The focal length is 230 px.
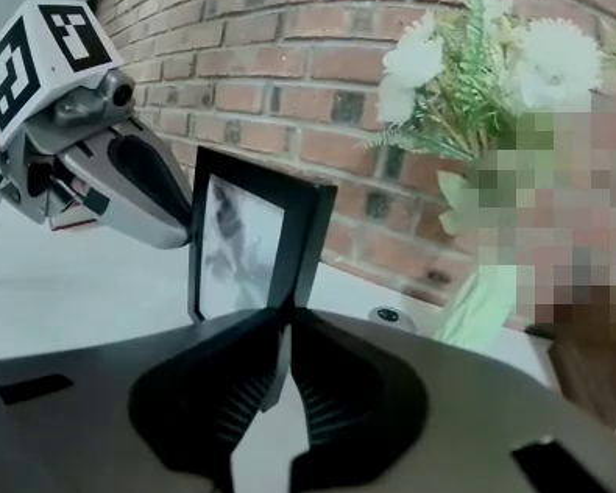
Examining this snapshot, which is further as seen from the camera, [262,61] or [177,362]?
[262,61]

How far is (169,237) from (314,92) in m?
0.26

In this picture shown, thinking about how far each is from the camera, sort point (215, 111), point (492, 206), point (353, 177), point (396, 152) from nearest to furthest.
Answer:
point (492, 206)
point (396, 152)
point (353, 177)
point (215, 111)

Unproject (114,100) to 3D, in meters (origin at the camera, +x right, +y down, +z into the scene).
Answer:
(-0.142, -0.100, 0.119)

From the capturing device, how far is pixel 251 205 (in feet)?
0.40

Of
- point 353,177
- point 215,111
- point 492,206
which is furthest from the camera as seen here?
point 215,111

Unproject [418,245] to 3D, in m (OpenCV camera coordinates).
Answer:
(0.145, 0.002, 0.301)

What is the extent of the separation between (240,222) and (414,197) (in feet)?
0.77

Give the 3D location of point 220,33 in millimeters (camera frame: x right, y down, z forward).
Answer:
(-151, -366, 291)

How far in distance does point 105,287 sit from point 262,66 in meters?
0.37

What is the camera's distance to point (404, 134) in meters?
0.16

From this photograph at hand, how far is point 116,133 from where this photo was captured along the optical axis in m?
0.13

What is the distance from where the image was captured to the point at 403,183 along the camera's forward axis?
0.920 feet

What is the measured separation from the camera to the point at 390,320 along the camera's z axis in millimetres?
280

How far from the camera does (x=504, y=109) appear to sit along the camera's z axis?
0.366ft

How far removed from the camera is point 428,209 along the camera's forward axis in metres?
0.28

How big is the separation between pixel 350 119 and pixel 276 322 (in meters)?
0.27

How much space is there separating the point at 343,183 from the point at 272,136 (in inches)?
5.24

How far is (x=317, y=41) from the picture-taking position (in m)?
0.25

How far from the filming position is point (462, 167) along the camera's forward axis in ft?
0.80

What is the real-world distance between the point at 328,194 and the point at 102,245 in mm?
356

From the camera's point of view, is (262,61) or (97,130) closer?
(97,130)

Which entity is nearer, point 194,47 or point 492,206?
point 492,206
